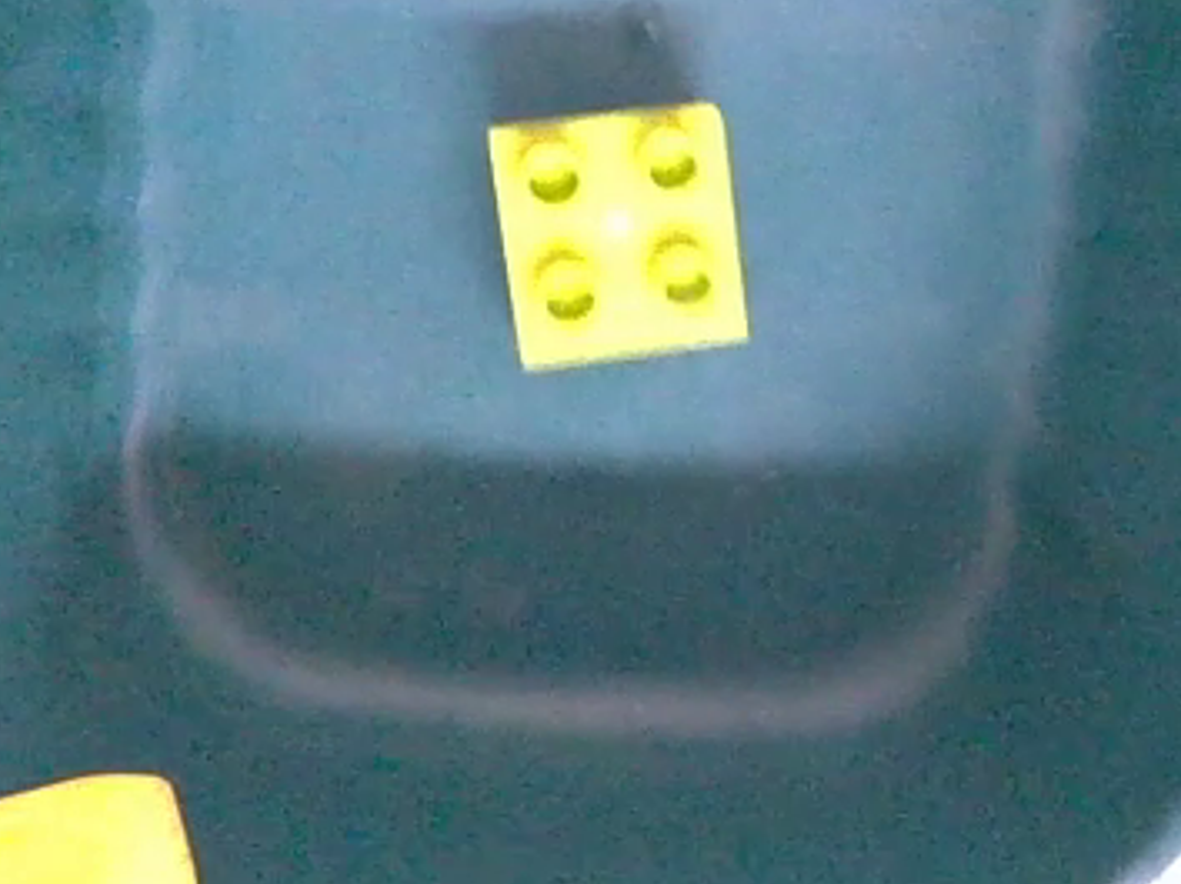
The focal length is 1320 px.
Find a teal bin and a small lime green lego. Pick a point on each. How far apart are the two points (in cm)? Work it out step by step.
Teal bin: at (829, 648), depth ≈ 21.3 cm
Small lime green lego: at (615, 198), depth ≈ 17.8 cm
Difference in the image plane ≈ 7.5 cm
Depth difference = 21.3 - 17.8 = 3.5 cm
Total distance = √(difference in the image plane² + depth difference²) = √(7.5² + 3.5²) = 8.3 cm
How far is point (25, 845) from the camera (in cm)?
7.9
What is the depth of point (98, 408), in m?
0.182
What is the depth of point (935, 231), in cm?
20.5
